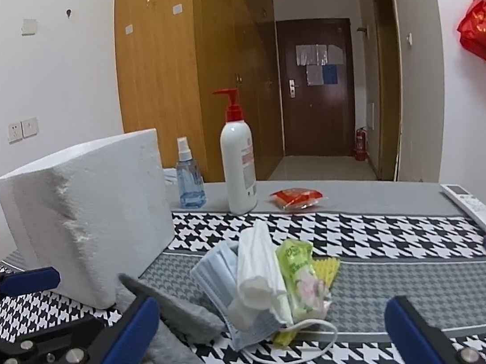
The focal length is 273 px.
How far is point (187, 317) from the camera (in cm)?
19.2
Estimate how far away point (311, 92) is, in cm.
352.2
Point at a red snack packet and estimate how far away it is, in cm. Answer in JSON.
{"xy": [296, 199], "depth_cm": 42.4}
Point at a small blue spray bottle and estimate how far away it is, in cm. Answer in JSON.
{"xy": [187, 175], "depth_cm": 46.7}
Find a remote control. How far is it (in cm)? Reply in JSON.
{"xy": [475, 208], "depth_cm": 35.6}
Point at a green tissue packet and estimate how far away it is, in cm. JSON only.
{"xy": [300, 276], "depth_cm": 21.2}
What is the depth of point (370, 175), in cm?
299.2
